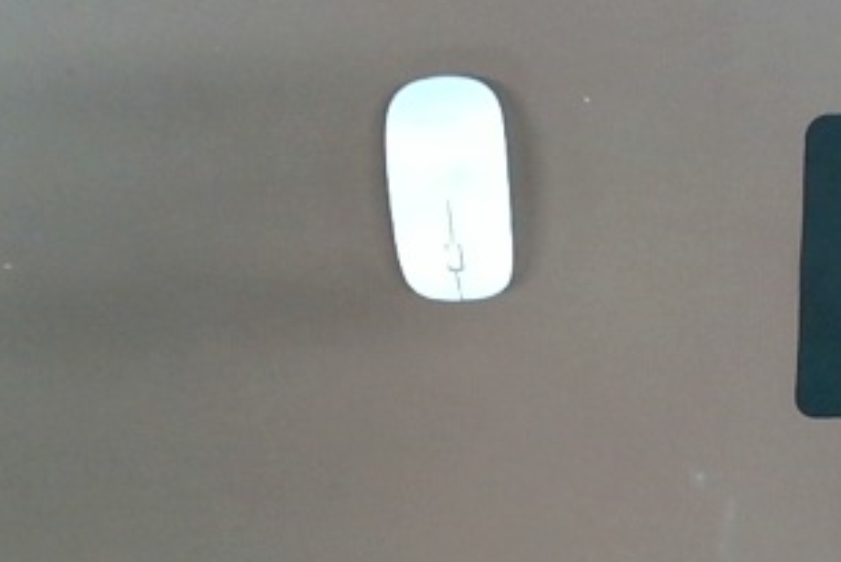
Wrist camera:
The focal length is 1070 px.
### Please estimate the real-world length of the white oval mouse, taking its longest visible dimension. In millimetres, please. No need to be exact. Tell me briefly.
The real-world length of the white oval mouse comes to approximately 111 mm.

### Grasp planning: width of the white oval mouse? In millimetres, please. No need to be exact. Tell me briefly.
The real width of the white oval mouse is roughly 57 mm.

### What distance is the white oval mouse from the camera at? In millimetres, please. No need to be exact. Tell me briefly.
The distance from the camera to the white oval mouse is 507 mm.

